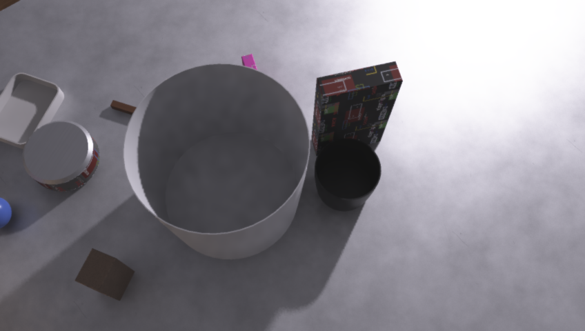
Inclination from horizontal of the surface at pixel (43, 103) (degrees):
0
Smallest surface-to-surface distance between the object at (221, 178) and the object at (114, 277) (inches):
2.3
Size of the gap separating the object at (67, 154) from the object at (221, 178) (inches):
3.5
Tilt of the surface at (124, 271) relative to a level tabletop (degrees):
90
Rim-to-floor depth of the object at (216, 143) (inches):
5.9
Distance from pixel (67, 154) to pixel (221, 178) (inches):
7.3
